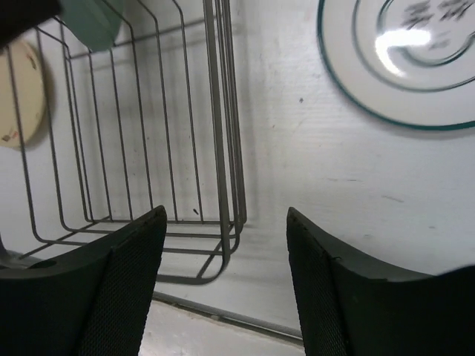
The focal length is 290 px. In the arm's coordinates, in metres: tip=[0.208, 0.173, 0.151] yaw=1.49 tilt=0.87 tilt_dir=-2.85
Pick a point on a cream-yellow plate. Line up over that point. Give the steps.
Cream-yellow plate: at (28, 78)
Going straight down, the gripper lands at: (288, 187)
Gap right in the image: about -0.366 m
Gap up in the image: about 0.133 m
Image right, in the arm's axes = (cos(yaw), sin(yaw)) = (cos(1.49), sin(1.49)) = (0.081, 0.997)
Image up, in the arm's axes = (-sin(yaw), cos(yaw)) = (-0.997, 0.081)
Move = gap right * image right + gap up * image up = -0.366 * (0.081, 0.997) + 0.133 * (-0.997, 0.081) = (-0.162, -0.354) m
New position = tip + move = (0.208, 0.173) + (-0.162, -0.354) = (0.046, -0.181) m
Distance to move = sqrt((-0.162)^2 + (-0.354)^2) = 0.389 m
Lined up to begin with (within 0.02 m)? 0.389 >= 0.02, so no
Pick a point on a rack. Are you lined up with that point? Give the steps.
Rack: at (139, 136)
Going straight down, the gripper lands at: (288, 187)
Gap right in the image: about -0.178 m
Gap up in the image: about 0.050 m
Image right, in the arm's axes = (cos(yaw), sin(yaw)) = (cos(1.49), sin(1.49)) = (0.081, 0.997)
Image up, in the arm's axes = (-sin(yaw), cos(yaw)) = (-0.997, 0.081)
Move = gap right * image right + gap up * image up = -0.178 * (0.081, 0.997) + 0.050 * (-0.997, 0.081) = (-0.064, -0.173) m
New position = tip + move = (0.208, 0.173) + (-0.064, -0.173) = (0.144, 0.000) m
Distance to move = sqrt((-0.064)^2 + (-0.173)^2) = 0.184 m
Lined up (within 0.02 m)? 0.184 >= 0.02, so no
